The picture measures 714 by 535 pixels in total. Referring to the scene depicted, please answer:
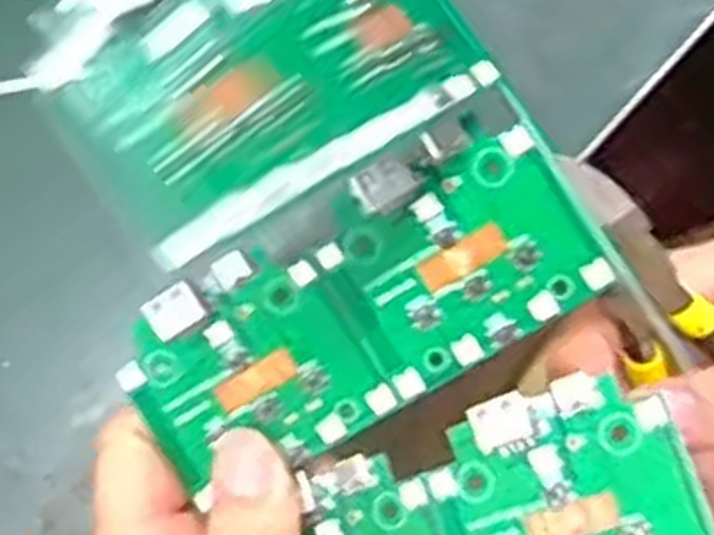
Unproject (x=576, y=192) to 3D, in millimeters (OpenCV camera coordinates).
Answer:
(51, -18, 290)

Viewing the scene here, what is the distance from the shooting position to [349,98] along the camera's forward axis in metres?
0.251

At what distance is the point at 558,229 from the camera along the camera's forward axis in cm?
29.1

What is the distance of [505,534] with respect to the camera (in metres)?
0.277

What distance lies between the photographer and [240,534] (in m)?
0.285

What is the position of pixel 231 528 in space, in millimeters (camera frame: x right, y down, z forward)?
(-30, 63, 286)

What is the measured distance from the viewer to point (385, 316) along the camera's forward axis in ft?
0.963

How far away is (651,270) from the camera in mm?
299

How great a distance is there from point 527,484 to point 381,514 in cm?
3.8

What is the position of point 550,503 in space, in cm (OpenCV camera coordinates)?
(4.3, 5.3, 27.3)

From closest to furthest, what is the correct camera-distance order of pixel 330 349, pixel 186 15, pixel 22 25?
pixel 186 15 → pixel 330 349 → pixel 22 25

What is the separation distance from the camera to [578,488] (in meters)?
0.271

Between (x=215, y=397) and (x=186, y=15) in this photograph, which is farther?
(x=215, y=397)

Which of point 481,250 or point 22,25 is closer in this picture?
point 481,250

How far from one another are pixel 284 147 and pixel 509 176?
8.2 centimetres

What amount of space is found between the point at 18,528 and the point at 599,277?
0.184 m

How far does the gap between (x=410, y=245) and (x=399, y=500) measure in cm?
6.2

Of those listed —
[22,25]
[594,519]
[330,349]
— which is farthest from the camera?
[22,25]

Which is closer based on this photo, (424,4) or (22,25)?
(424,4)

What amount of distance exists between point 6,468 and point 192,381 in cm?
8.9

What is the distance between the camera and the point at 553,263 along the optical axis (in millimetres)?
291

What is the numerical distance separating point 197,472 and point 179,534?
17 millimetres

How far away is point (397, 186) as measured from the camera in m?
0.285
